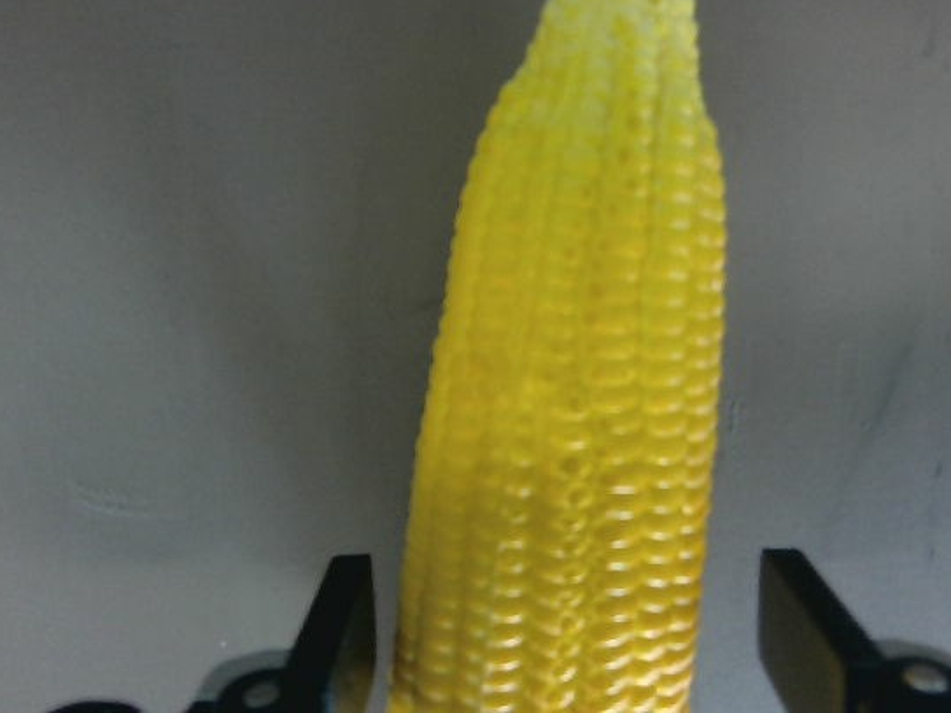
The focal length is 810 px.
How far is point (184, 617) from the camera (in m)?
0.160
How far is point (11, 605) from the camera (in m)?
0.158
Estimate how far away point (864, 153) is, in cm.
15.0
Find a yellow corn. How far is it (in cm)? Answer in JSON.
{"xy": [550, 589], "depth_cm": 11.5}
